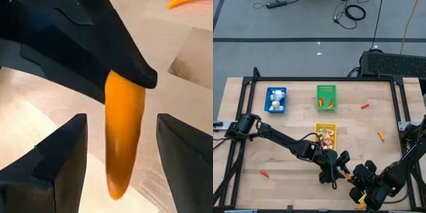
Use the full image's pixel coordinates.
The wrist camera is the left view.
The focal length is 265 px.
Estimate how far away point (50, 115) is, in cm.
28.6
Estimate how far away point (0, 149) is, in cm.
30.9
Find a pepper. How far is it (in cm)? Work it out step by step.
Pixel: (122, 132)
Edges: (124, 78), (124, 193)
Apparent size = 193 - 78 = 115 px
Actual size ~ 4.4 cm
Distance = focal length * actual size / apparent size = 265 * 4.4 / 115 = 10.1 cm
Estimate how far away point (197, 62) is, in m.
0.21
